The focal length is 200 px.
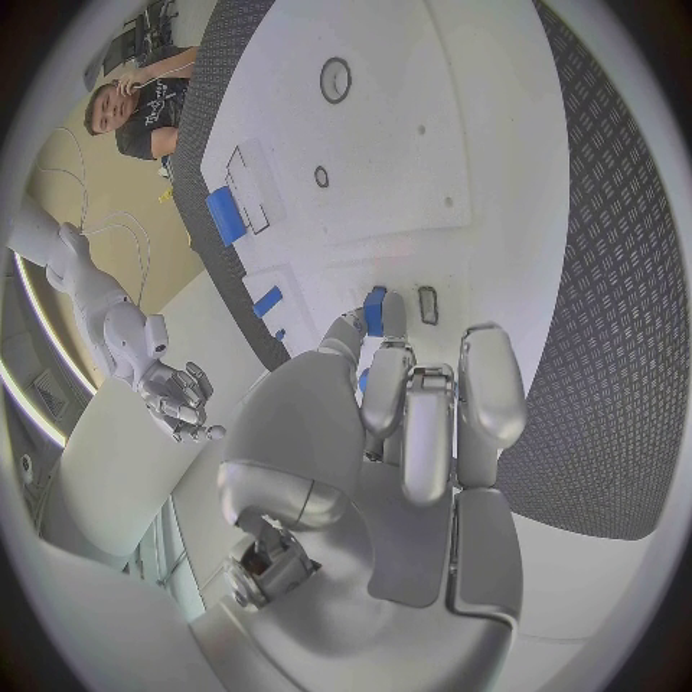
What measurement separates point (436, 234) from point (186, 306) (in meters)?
1.452

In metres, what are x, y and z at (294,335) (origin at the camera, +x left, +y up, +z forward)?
(0.078, 0.016, 0.277)

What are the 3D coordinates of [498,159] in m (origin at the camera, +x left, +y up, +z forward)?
(-0.066, 0.067, 0.057)

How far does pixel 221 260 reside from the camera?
364mm

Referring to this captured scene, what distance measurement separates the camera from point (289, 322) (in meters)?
0.261

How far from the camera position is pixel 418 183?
0.082m

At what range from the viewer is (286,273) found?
0.201 metres

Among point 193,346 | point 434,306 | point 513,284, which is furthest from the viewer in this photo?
point 193,346

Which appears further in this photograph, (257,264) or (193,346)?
(193,346)

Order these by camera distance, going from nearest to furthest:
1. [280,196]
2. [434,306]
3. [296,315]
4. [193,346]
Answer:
[434,306] → [280,196] → [296,315] → [193,346]

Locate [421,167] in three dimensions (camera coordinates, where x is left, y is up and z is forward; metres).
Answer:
(-0.035, 0.070, 0.077)

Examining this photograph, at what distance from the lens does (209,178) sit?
204 mm

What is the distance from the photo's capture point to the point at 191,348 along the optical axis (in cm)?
109.2

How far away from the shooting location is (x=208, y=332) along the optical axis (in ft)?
3.866

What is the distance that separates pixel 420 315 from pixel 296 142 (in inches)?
5.18

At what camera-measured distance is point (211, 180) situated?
0.676 feet

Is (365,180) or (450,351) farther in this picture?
(450,351)

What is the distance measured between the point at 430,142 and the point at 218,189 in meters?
0.235

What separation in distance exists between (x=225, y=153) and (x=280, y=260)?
5.08 inches

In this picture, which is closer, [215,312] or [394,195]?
[394,195]

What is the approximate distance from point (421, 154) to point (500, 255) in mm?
56

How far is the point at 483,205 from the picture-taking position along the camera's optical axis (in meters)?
0.072
